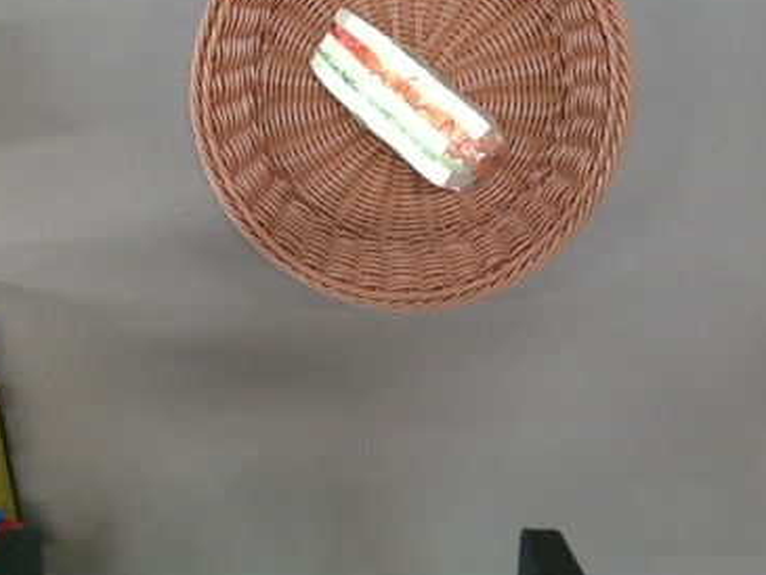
Question: What's nearer the camera in this picture, the sandwich @ column 406, row 101 or the round reddish-brown wicker basket @ column 257, row 185?
Answer: sandwich

Question: How wide do my fingers need to spread to hold the sandwich @ column 406, row 101 (cm)?
Answer: 5.1

